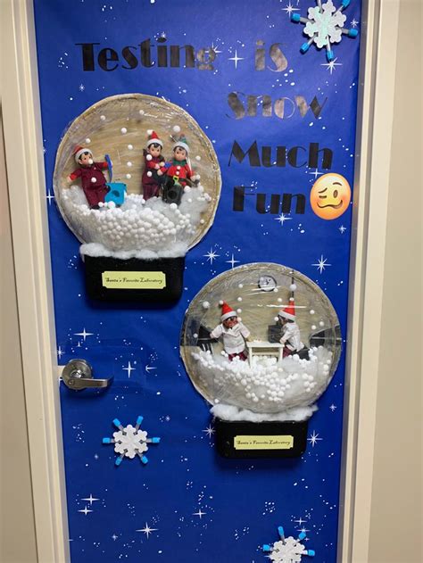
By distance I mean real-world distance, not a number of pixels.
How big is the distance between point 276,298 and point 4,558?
3.10 feet

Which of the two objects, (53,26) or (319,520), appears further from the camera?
(319,520)

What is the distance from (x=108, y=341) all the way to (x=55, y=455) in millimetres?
307

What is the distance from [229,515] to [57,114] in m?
1.03

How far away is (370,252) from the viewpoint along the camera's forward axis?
33.5 inches

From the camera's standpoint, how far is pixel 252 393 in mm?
879

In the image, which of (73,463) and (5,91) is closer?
(5,91)

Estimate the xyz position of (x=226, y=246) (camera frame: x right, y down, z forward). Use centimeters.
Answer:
(3, -8, 88)

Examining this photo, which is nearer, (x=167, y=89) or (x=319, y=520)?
(x=167, y=89)

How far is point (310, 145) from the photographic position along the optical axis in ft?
2.79

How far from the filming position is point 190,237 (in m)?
0.87

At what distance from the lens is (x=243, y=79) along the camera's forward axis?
2.71 feet

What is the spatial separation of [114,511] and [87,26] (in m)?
1.12

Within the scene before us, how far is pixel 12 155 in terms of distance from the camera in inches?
32.0

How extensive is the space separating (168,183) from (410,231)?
543 millimetres

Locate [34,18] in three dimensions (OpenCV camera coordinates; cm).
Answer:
(-36, -54, 80)

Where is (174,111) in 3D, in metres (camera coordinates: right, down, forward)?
(-0.08, -0.36, 0.83)

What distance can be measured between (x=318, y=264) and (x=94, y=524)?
0.86 metres

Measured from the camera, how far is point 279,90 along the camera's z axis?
2.72 ft

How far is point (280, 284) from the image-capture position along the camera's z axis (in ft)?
2.93

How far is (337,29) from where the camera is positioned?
2.64 feet
